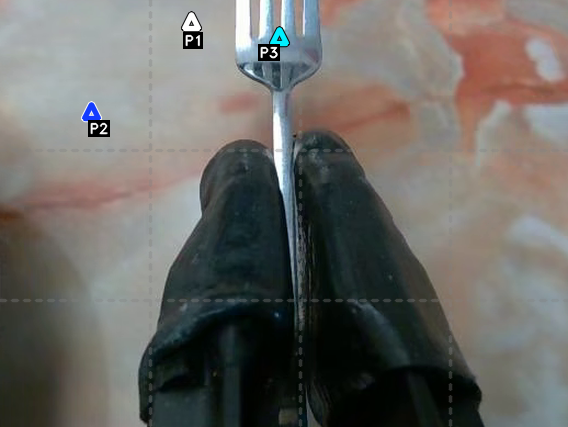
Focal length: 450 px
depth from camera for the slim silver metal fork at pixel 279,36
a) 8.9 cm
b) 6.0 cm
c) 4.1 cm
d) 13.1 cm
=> d)
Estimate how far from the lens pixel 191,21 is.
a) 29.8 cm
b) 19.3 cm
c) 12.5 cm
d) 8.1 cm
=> b)
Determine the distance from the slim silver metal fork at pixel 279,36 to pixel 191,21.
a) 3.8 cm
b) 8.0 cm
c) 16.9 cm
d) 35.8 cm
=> b)
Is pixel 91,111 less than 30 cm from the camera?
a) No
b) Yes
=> b)
